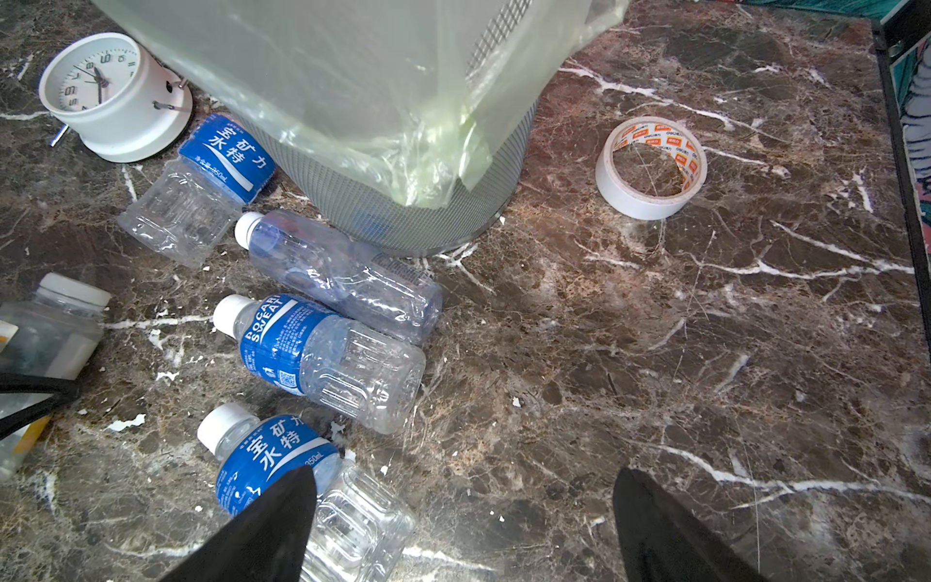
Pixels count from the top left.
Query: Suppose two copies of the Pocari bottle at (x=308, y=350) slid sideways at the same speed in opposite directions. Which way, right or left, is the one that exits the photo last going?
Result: Right
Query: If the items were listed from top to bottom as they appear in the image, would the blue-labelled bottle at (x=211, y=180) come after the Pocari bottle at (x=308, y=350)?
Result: No
